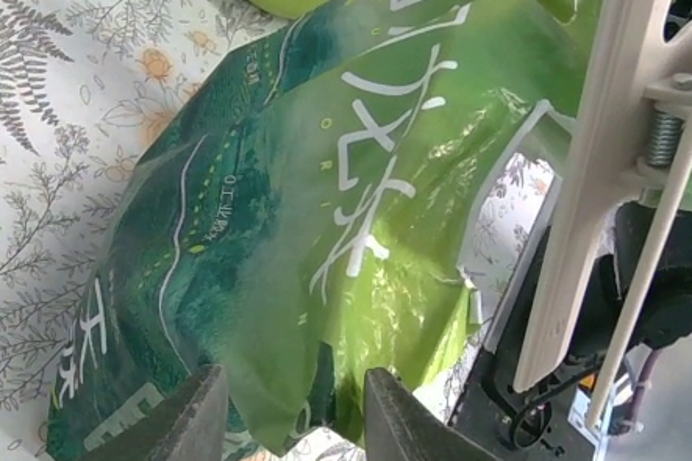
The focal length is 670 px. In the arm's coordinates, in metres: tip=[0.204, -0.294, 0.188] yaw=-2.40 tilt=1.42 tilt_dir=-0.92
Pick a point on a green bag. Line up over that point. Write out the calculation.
Green bag: at (275, 272)
Where the gripper would land: (263, 395)
Offset right in the image ≈ 0.002 m
Offset up in the image ≈ 0.035 m
Image right, in the arm's axes = (cos(yaw), sin(yaw)) = (cos(-2.40), sin(-2.40)) = (-0.737, -0.675)
Image up, in the arm's axes = (-sin(yaw), cos(yaw)) = (0.675, -0.737)
Move = offset right × image right + offset up × image up = 0.002 × (-0.737, -0.675) + 0.035 × (0.675, -0.737) = (0.022, -0.027) m
Target = tip + move = (0.204, -0.294) + (0.022, -0.027) = (0.226, -0.321) m
Length of the move = √(0.022² + (-0.027)²) = 0.035 m
Lined up already (within 0.02 m)? 0.035 ≥ 0.02, so no
